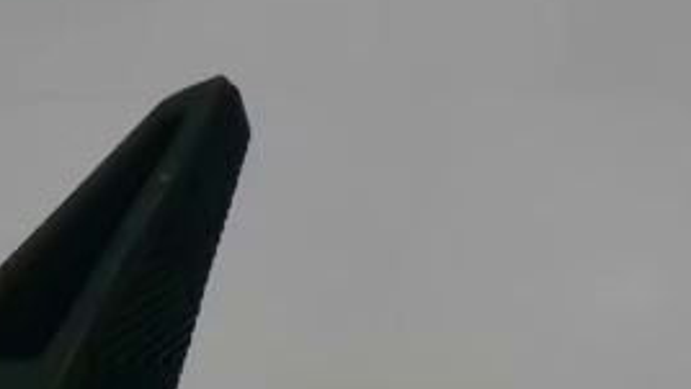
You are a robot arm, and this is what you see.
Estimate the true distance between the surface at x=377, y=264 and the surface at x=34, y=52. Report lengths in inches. 8 inches
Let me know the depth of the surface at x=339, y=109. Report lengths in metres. 0.34 metres
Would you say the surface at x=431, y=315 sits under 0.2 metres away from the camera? no
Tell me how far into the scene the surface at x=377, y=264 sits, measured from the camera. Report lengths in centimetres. 29 centimetres
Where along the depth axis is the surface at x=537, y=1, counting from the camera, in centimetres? 38 centimetres
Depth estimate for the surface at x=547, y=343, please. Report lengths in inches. 10 inches
